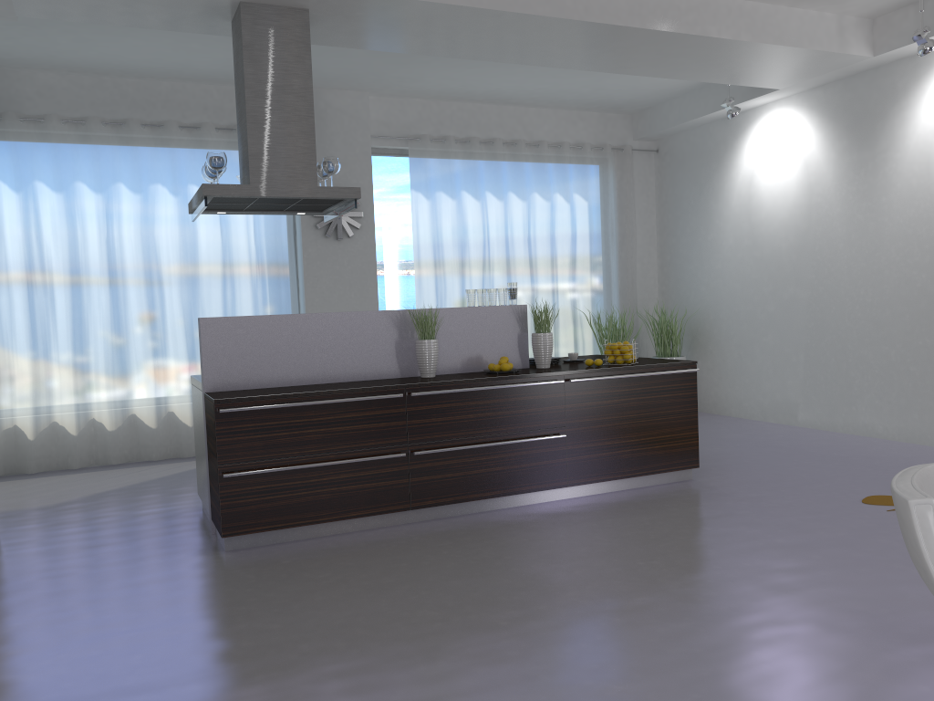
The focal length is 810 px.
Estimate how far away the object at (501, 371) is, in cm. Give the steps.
Opposite edges: (483, 371), (521, 370)
True size: about 25.5 cm
Size in the image = sqrt((521 - 483)^2 + (371 - 370)^2) = 38 px
Depth = focal length * true size / size in the image = 810 * 25.5 / 38 = 543.6 cm
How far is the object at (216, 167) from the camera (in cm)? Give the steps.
Opposite edges: (214, 151), (214, 183)
True size: about 19.9 cm
Size in the image = 183 - 151 = 32 px
Depth = focal length * true size / size in the image = 810 * 19.9 / 32 = 503.7 cm
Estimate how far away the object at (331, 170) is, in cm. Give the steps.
Opposite edges: (329, 158), (329, 186)
True size: about 18.3 cm
Size in the image = 186 - 158 = 28 px
Depth = focal length * true size / size in the image = 810 * 18.3 / 28 = 529.4 cm
